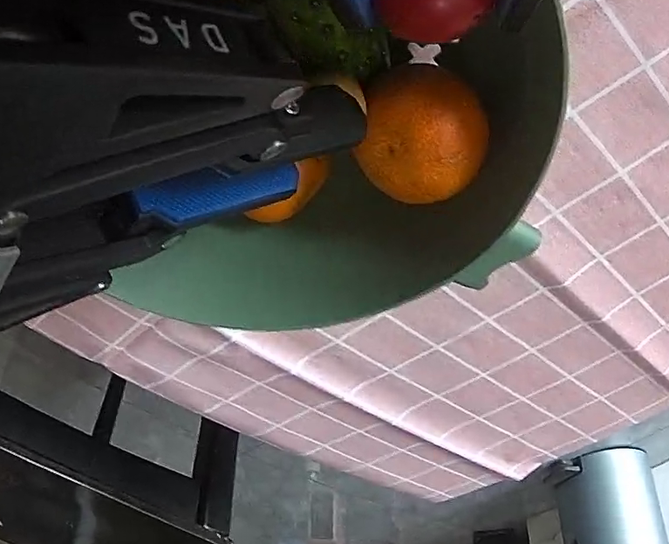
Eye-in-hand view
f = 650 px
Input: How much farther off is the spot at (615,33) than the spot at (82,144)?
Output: 143 mm
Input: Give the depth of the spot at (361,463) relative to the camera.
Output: 536 mm
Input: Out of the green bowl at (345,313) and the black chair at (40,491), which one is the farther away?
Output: the black chair
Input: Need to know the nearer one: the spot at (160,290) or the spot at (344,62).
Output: the spot at (344,62)
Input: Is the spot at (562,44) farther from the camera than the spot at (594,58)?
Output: no
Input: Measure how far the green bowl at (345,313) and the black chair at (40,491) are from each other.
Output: 520 mm
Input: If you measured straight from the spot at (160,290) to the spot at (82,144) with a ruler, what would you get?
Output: 166 mm
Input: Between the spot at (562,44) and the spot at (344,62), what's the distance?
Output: 73 mm
